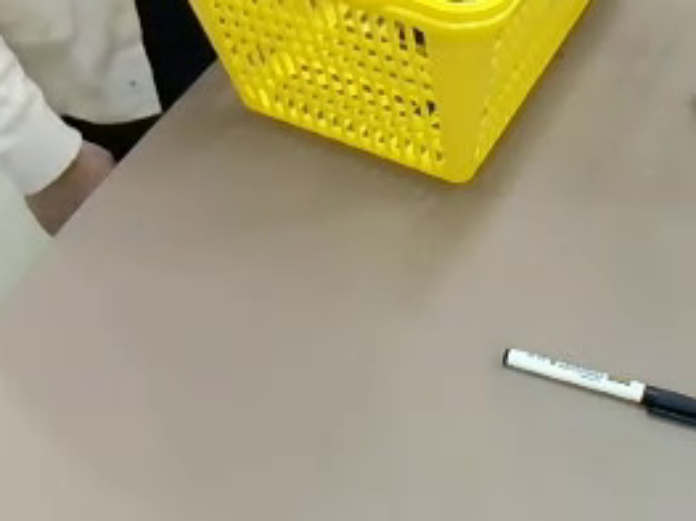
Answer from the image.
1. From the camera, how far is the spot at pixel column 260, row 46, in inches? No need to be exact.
25 in
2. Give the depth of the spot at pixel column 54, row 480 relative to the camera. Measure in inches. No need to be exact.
22 in
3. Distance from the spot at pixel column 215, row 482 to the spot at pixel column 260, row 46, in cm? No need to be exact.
28 cm
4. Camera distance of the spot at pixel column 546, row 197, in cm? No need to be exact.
65 cm
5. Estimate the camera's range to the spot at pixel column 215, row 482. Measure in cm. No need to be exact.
55 cm
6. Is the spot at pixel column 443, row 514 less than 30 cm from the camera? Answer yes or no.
no
